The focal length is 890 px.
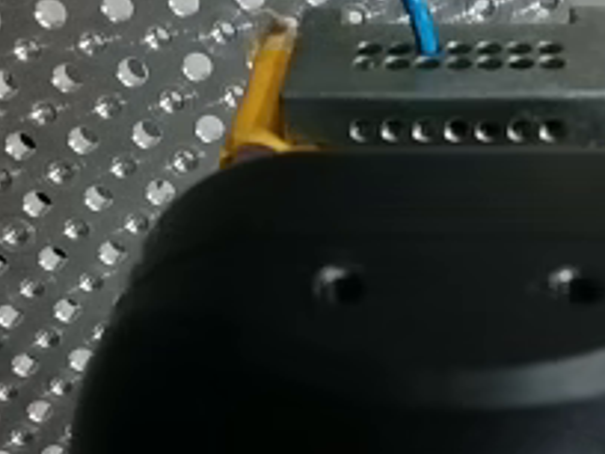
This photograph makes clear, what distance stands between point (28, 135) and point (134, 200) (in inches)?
1.52

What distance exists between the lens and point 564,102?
0.115m

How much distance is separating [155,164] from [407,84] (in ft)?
0.643

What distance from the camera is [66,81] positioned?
0.976 ft

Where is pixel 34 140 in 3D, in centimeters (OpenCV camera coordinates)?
(-8.6, -2.8, 30.5)

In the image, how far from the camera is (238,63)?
0.289 meters

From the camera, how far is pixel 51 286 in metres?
0.324

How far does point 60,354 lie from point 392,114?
245 millimetres

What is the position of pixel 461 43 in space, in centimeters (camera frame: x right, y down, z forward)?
(2.2, -2.6, 12.4)

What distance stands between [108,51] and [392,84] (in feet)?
0.625

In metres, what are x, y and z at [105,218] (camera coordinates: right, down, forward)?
(-0.066, -0.003, 0.313)

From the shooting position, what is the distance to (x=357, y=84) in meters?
0.119

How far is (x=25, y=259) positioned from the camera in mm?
321

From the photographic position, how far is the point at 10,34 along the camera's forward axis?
291 mm

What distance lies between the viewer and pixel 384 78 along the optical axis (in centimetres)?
11.9

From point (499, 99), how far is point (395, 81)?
14 mm

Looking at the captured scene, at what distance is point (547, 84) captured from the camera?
11.6 centimetres
